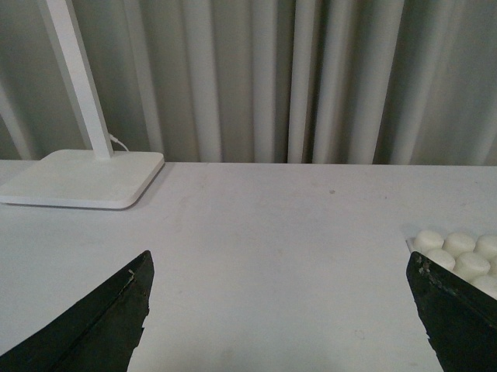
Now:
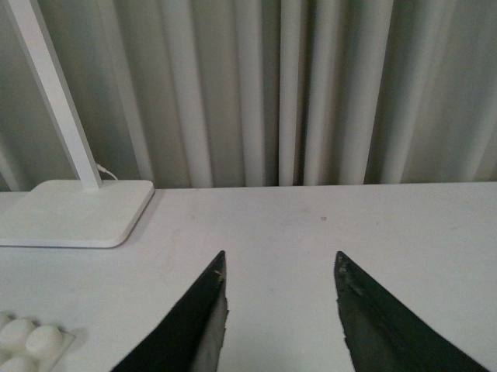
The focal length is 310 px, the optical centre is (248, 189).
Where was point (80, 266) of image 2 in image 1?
[89, 224]
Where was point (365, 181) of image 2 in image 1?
[374, 162]
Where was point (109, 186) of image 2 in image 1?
[121, 156]
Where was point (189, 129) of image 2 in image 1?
[201, 103]
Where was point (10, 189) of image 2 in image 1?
[22, 158]
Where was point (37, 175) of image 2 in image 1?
[49, 146]
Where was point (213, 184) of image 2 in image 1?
[222, 159]
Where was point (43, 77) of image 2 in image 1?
[62, 40]
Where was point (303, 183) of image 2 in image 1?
[311, 161]
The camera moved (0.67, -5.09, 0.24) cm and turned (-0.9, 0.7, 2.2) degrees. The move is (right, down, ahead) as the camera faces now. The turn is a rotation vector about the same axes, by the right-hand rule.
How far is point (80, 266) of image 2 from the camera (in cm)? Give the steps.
Same point in image 1: (89, 224)
Lens distortion: small
With the camera's turn undone = (89, 224) rotated by (0.9, -0.7, -2.2) degrees = (86, 225)
Disparity in y = 225 - 266 = -41 px
Pixels from centre = 225 - 189 = 36 px
Depth = (focal length * move down - pixels from centre * move ahead) / disparity = (310 * (-5.09) - 36 * 0.24) / (-41) = (-1577.9 - 8.64) / (-41) = -1586.54 / (-41) = 38.7 cm
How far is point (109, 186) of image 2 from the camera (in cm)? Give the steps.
Same point in image 1: (121, 156)
Lens distortion: small
With the camera's turn undone = (121, 156) rotated by (0.9, -0.7, -2.2) degrees = (115, 156)
Disparity in y = 156 - 186 = -30 px
Pixels from centre = 156 - 189 = -33 px
Depth = (focal length * move down - pixels from centre * move ahead) / disparity = (310 * (-5.09) - (-33) * 0.24) / (-30) = (-1577.9 - (-7.92)) / (-30) = -1569.98 / (-30) = 52.3 cm
